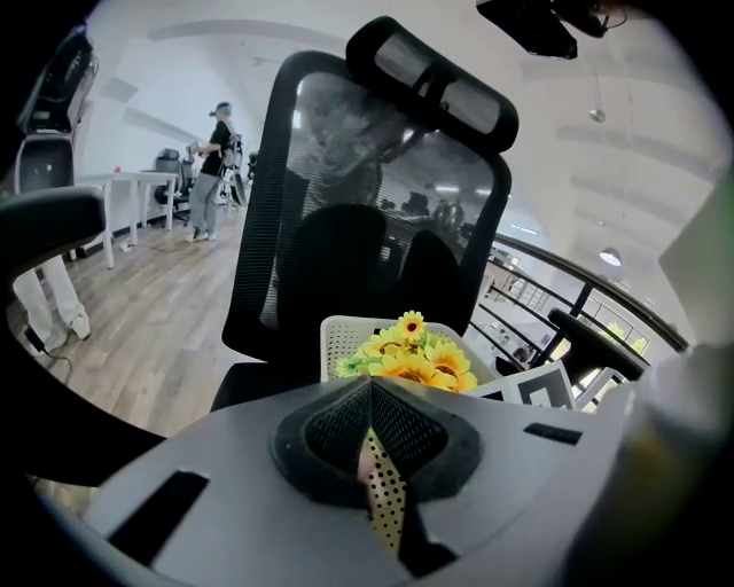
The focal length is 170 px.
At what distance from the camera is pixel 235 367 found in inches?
9.52

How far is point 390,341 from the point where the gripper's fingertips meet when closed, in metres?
0.107

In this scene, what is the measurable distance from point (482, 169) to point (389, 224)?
26.1 centimetres

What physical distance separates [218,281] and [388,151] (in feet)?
4.935

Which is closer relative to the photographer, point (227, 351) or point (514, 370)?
point (227, 351)

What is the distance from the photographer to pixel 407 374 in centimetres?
18.6

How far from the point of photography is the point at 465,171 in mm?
277

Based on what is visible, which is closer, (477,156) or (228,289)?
(477,156)

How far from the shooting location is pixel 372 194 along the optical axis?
0.240 m

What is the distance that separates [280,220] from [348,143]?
14.8 centimetres

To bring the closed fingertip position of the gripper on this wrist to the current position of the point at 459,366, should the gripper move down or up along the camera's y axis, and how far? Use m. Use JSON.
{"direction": "down", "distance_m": 0.047}

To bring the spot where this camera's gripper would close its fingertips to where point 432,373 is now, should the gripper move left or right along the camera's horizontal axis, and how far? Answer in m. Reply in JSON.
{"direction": "right", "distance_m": 0.063}

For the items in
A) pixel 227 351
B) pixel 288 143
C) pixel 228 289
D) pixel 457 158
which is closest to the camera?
pixel 288 143

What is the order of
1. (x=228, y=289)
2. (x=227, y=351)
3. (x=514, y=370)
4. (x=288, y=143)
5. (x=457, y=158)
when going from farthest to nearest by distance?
(x=228, y=289) > (x=514, y=370) > (x=227, y=351) > (x=457, y=158) > (x=288, y=143)

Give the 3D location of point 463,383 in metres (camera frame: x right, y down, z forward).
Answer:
(0.122, 0.119, 0.192)

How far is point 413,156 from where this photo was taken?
0.794 ft

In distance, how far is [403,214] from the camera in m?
0.264

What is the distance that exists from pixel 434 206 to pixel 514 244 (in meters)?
1.228

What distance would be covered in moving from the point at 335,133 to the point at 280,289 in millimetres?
240

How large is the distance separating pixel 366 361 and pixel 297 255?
6.60 inches

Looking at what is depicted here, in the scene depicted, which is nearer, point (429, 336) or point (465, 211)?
point (429, 336)

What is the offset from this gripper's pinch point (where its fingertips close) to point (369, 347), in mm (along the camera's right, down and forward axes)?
(-7, 19, 104)

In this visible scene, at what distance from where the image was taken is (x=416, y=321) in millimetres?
198

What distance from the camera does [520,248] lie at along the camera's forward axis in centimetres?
100.1

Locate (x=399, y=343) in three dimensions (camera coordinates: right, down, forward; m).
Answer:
(0.038, 0.066, 0.210)

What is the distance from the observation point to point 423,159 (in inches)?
9.81

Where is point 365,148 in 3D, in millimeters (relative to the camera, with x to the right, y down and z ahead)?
(-5, -213, 216)
